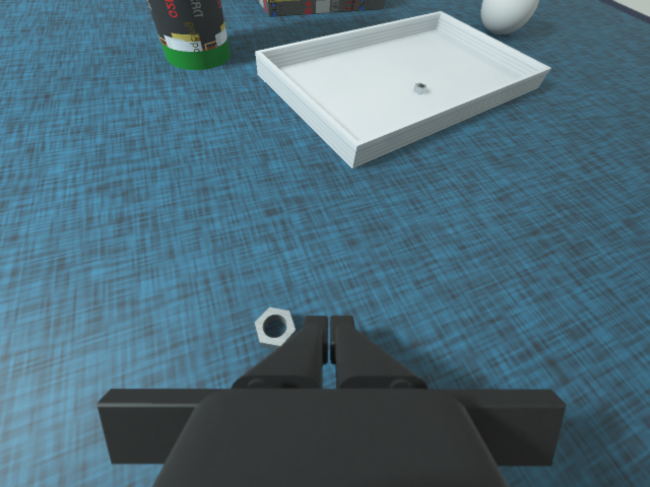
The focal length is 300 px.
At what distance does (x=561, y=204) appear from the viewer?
0.201 metres

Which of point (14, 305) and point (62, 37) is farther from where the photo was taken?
point (62, 37)

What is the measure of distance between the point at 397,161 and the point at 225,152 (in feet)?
0.395

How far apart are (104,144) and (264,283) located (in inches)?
6.05

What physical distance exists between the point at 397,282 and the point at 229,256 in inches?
3.59

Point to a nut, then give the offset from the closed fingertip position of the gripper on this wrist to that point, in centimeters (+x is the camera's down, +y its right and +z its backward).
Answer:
[272,318], offset (0.0, -2.6, -1.2)

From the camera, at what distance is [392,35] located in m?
0.314

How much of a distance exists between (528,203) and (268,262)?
0.175 m

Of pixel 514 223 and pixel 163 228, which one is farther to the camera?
pixel 514 223

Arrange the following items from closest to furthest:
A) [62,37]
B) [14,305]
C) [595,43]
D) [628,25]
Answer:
1. [14,305]
2. [62,37]
3. [595,43]
4. [628,25]

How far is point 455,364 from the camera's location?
5.38 inches

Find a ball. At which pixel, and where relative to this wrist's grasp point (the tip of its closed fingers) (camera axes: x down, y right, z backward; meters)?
(507,14), offset (-0.282, 0.196, -0.196)

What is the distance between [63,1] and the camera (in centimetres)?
31.6

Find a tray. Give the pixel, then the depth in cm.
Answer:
[387, 77], 27.3 cm

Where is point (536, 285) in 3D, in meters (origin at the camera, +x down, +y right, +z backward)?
(0.023, 0.117, -0.164)

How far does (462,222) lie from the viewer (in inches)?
7.29

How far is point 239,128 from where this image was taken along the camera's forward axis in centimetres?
22.0

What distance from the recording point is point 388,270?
0.162m

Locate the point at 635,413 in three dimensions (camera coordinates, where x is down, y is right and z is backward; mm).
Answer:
(75, 137, -131)

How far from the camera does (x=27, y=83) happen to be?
0.231 metres
